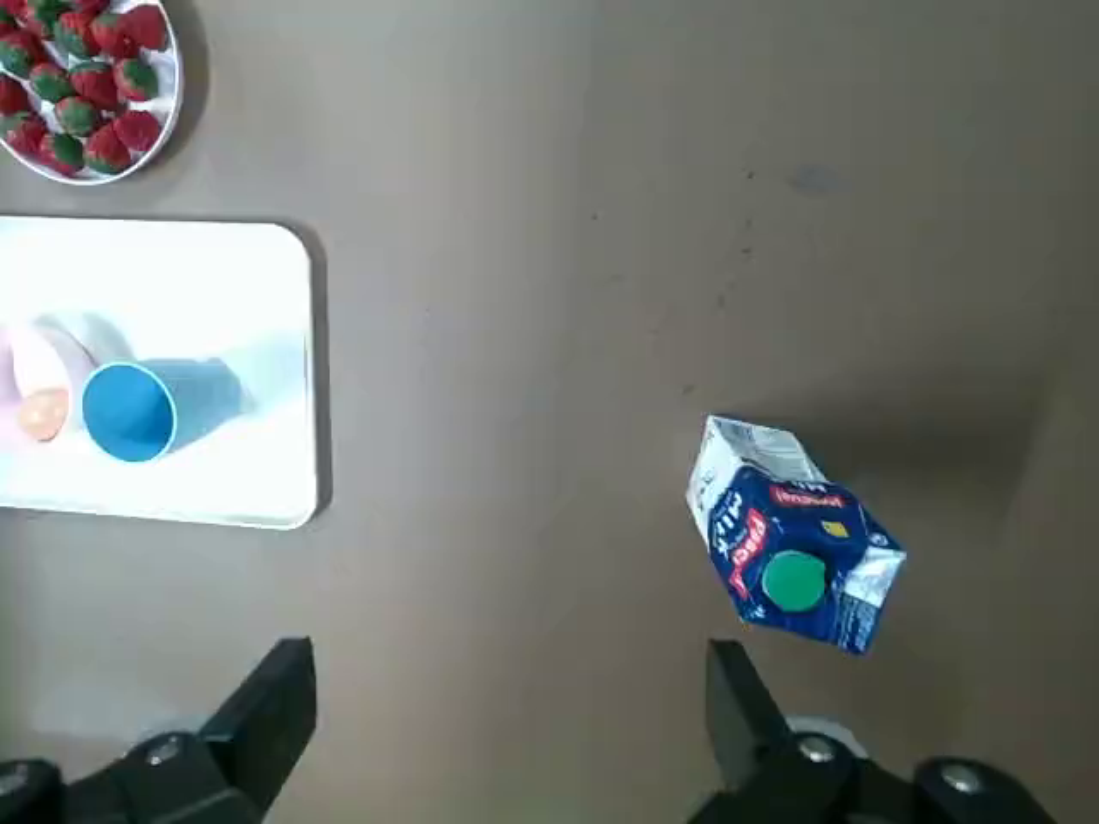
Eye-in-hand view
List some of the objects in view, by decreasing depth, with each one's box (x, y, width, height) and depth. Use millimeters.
white tray: [0, 216, 318, 313]; 558 mm
blue plastic cup: [82, 359, 162, 103]; 541 mm
red strawberry: [86, 125, 45, 50]; 529 mm
red strawberry: [38, 134, 46, 43]; 528 mm
red strawberry: [112, 110, 49, 43]; 525 mm
white plate: [0, 0, 184, 187]; 522 mm
red strawberry: [53, 96, 50, 41]; 517 mm
red strawberry: [70, 62, 50, 50]; 514 mm
red strawberry: [115, 58, 43, 43]; 513 mm
red strawberry: [55, 12, 45, 48]; 506 mm
red strawberry: [91, 12, 48, 48]; 504 mm
blue milk carton: [687, 415, 218, 239]; 364 mm

